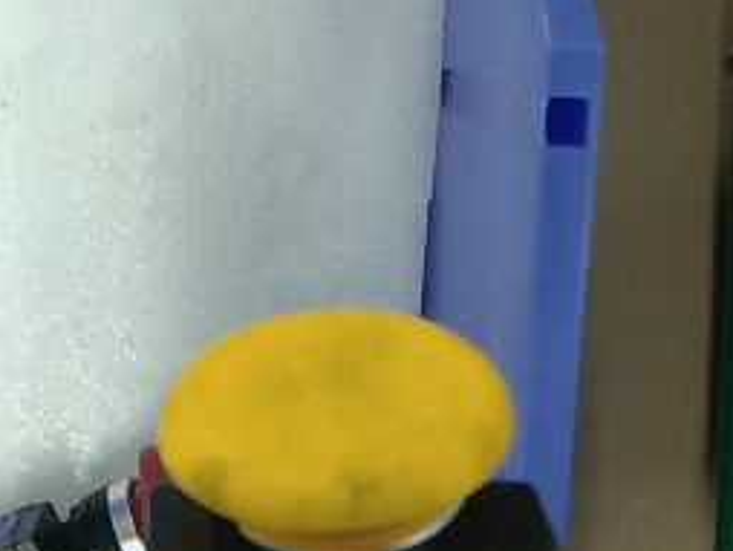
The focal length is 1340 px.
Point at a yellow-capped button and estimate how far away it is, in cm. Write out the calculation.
Location: (333, 431)
Edge pixels: (160, 431), (512, 431)
Size in the image = 512 - 160 = 352 px
Actual size ≈ 4.1 cm
Depth = focal length × actual size / size in the image = 1340 × 4.1 / 352 = 15.6 cm
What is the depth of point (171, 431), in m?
0.16
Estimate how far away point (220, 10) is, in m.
0.38
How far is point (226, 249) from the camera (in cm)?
37.9
